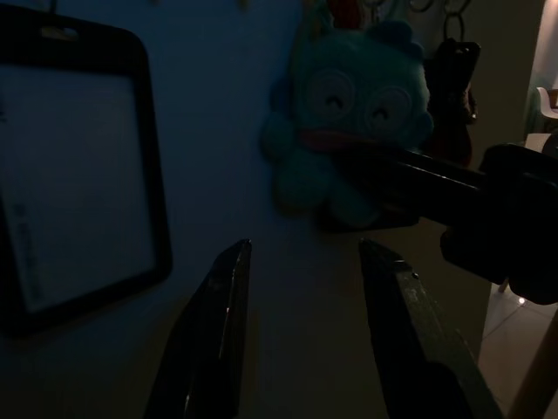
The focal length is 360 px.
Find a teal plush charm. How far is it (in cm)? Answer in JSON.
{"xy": [355, 83], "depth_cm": 17.5}
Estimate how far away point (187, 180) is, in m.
0.170
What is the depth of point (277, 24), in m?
0.181
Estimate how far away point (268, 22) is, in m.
0.176
